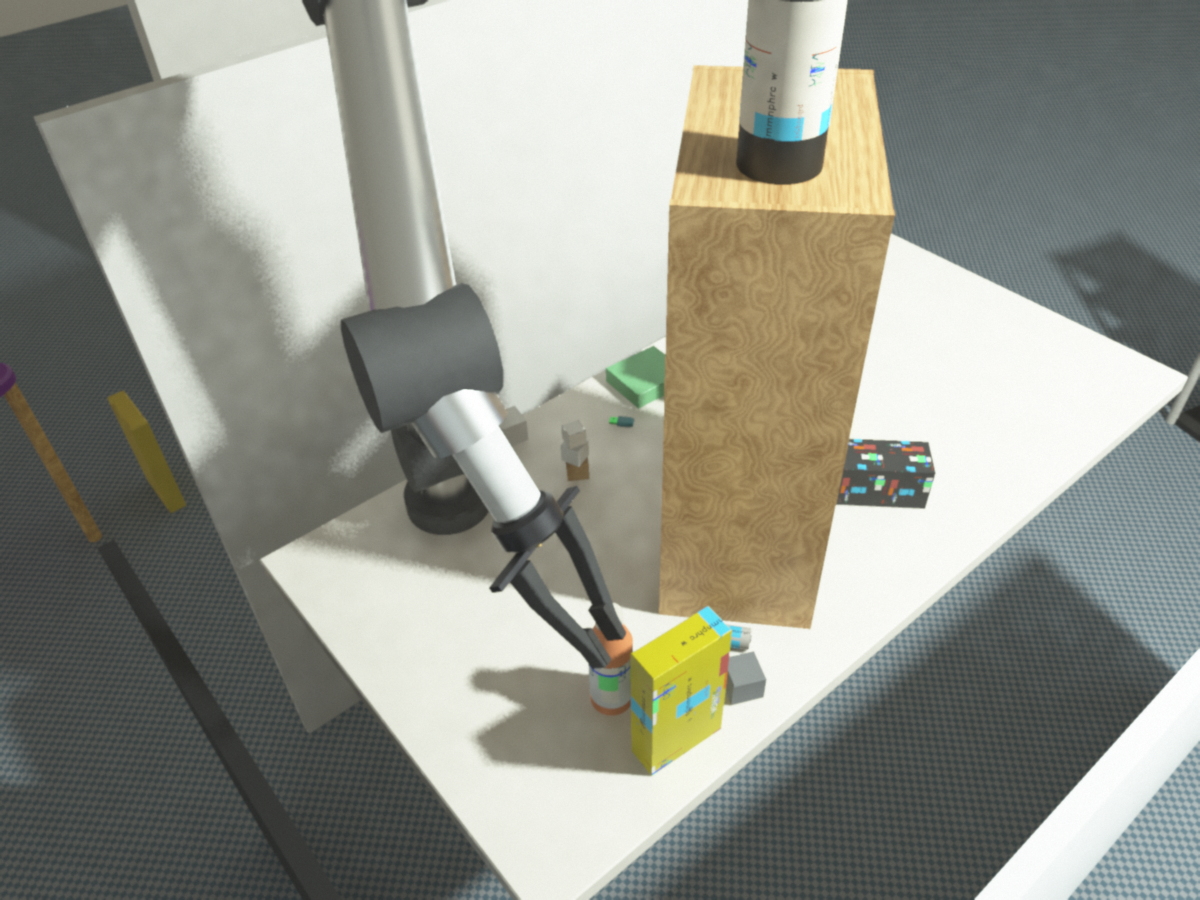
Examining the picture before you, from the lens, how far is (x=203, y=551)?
6.878 feet

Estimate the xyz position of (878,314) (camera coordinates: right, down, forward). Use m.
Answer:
(0.466, -0.227, 1.637)

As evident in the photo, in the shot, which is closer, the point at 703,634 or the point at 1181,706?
the point at 1181,706

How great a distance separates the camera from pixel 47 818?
1.668 m

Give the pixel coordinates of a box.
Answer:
[679,689]

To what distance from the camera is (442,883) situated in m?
1.571

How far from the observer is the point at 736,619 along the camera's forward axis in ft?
3.893

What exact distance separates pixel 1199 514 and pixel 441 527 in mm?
1696

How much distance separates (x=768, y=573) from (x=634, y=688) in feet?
0.770

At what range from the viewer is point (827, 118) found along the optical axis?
81.2 cm

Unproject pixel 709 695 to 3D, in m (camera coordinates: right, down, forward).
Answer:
(0.114, 0.255, 1.016)

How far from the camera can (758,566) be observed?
1.114m

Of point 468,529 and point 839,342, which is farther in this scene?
point 468,529

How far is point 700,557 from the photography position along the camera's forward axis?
1117 mm

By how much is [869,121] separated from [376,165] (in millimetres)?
465

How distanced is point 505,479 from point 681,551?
1.311 ft

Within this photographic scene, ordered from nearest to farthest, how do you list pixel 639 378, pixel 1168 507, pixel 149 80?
pixel 639 378, pixel 1168 507, pixel 149 80

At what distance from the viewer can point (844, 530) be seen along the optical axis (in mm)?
1293
